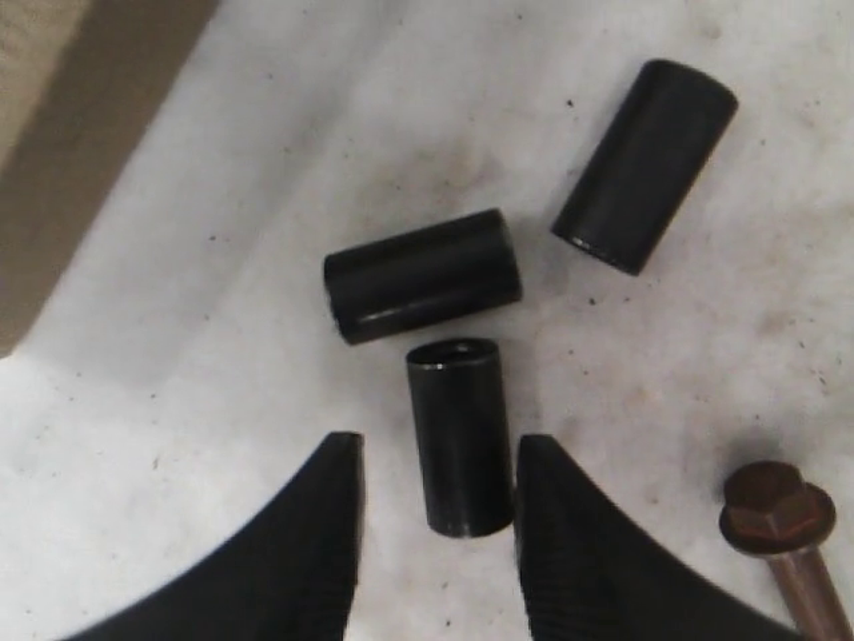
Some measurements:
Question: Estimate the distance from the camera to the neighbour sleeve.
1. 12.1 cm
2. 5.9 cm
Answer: 1. 12.1 cm

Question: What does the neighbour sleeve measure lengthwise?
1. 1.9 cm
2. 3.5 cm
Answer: 2. 3.5 cm

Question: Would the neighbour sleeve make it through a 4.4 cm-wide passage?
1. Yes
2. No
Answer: 1. Yes

